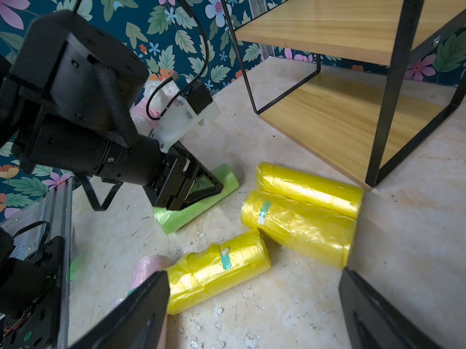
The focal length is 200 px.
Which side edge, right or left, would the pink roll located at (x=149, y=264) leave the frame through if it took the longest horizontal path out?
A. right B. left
A
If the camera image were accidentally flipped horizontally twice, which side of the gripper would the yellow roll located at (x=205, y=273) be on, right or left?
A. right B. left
B
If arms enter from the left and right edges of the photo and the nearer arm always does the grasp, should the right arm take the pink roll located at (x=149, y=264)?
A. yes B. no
B
